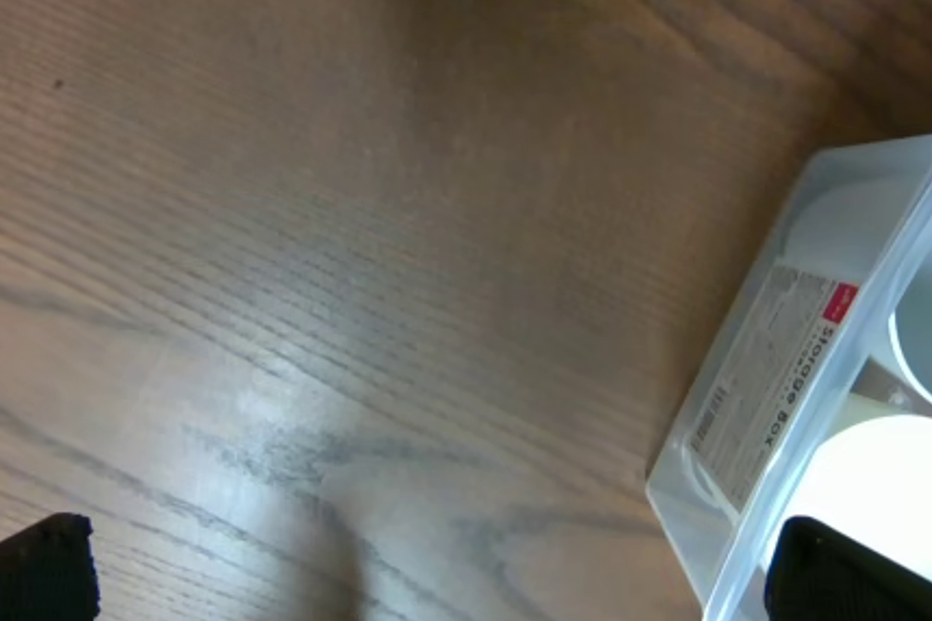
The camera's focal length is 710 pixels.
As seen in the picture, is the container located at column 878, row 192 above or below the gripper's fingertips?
above

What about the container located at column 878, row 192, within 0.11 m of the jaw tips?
nope

